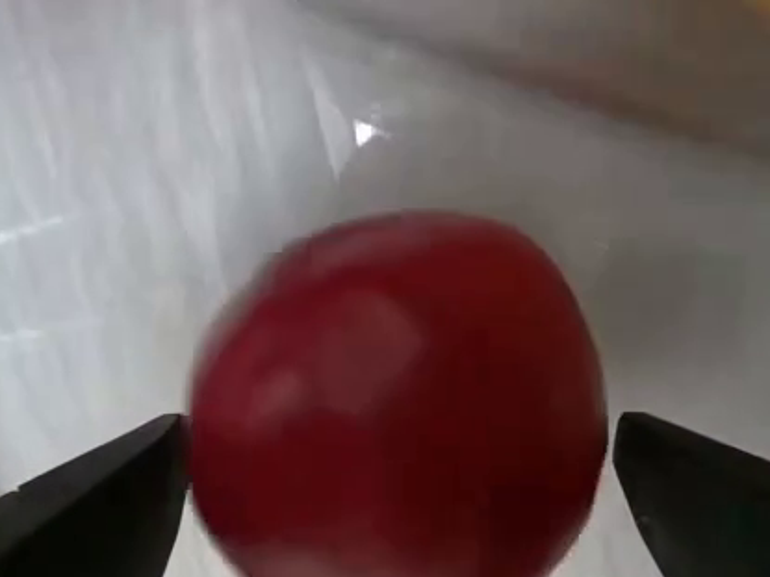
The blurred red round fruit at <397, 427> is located 0.026 metres from the end effector's fingertips.
